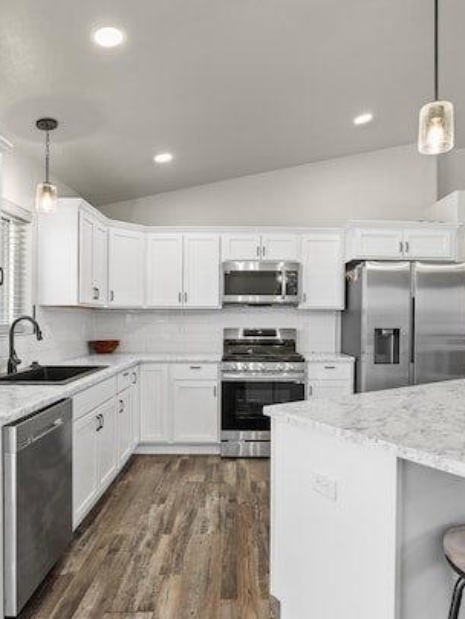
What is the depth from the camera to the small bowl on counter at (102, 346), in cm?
435.0
